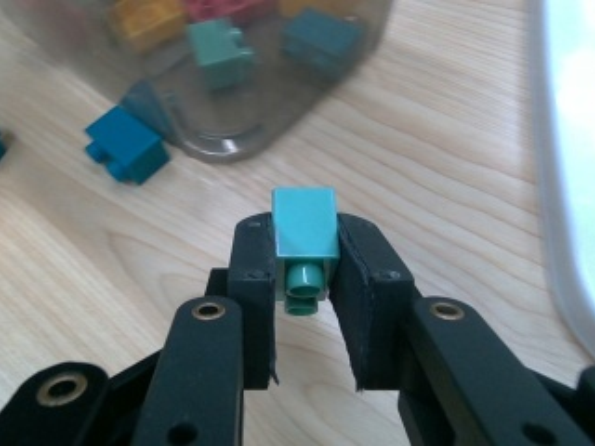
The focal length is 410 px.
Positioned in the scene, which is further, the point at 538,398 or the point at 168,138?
the point at 168,138

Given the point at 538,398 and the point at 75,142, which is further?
the point at 75,142

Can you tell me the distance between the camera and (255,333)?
0.241 feet

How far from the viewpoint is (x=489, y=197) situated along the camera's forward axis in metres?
0.162

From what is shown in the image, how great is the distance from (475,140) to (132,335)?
15.7cm

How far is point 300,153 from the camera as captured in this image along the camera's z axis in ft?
0.577

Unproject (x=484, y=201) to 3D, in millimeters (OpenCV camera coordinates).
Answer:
(72, -8, 161)

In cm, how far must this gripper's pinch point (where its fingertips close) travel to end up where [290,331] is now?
4.1

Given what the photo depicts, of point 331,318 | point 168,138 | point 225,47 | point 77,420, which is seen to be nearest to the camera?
point 77,420

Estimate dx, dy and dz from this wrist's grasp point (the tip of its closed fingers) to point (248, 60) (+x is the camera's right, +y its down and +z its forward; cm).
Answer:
(-1.7, -5.8, 1.3)

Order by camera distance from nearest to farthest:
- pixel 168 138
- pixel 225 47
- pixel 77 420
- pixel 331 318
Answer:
pixel 77 420, pixel 225 47, pixel 331 318, pixel 168 138

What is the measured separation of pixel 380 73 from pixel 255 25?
0.098 metres

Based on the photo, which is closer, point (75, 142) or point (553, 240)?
point (553, 240)

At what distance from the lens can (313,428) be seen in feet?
0.409

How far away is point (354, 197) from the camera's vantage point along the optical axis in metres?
0.164

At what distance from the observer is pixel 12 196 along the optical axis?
0.561 feet

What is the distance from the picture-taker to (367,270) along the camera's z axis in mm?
75

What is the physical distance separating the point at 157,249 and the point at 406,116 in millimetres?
122

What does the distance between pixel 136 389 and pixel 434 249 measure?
0.388ft

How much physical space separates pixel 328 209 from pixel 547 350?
9.6 centimetres

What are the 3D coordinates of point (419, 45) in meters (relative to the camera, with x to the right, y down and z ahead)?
(0.060, -0.089, 0.206)

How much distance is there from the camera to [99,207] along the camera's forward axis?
0.546ft

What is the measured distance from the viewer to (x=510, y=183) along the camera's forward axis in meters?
0.165

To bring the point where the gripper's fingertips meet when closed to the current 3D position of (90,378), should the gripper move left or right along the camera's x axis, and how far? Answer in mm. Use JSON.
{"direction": "left", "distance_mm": 31}

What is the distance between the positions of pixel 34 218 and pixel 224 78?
106 mm

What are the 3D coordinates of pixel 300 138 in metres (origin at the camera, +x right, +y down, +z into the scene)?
(0.001, -0.038, 0.180)

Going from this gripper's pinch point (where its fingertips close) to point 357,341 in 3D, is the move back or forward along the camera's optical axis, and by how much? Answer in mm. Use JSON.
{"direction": "back", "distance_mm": 34}
